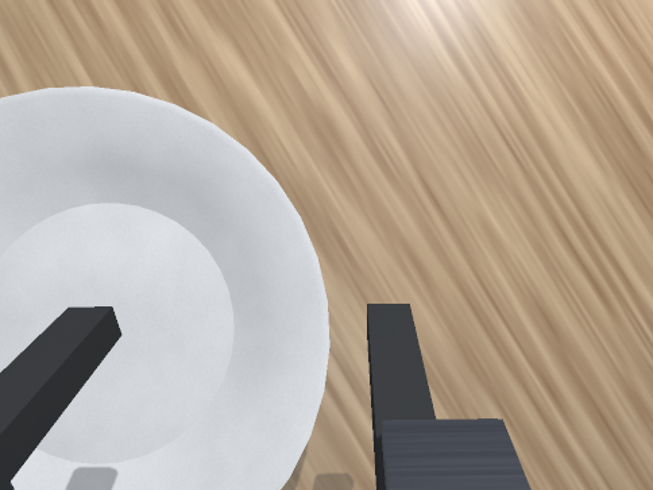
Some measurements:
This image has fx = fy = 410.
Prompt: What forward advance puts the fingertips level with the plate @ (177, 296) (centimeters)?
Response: Roughly 4.2 cm.

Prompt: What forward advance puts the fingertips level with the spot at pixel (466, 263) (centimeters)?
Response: Roughly 5.2 cm.

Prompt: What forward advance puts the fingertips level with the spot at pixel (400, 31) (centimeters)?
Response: Roughly 10.5 cm.

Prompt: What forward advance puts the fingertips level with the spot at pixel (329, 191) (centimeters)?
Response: Roughly 6.8 cm.

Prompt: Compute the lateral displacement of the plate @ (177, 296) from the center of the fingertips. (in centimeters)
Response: 3.9 cm left.

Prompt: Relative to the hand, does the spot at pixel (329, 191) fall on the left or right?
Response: Right.

